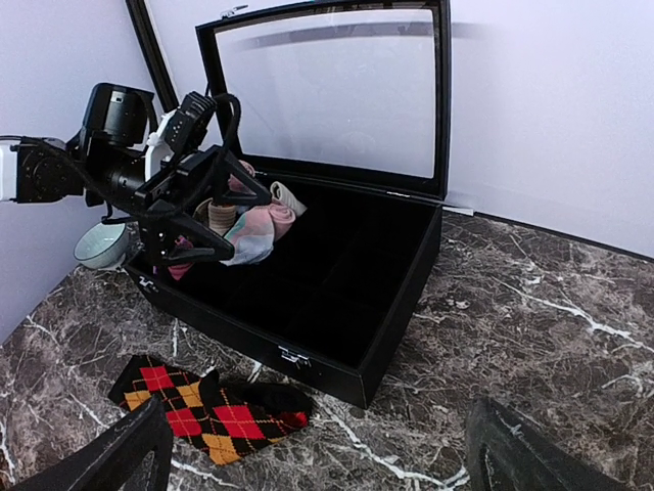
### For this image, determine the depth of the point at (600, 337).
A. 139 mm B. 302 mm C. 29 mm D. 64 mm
B

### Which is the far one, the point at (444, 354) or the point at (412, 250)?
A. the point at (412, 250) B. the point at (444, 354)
A

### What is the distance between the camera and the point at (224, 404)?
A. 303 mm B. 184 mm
A

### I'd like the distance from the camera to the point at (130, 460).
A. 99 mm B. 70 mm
B

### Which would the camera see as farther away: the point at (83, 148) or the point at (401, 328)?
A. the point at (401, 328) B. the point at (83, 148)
A

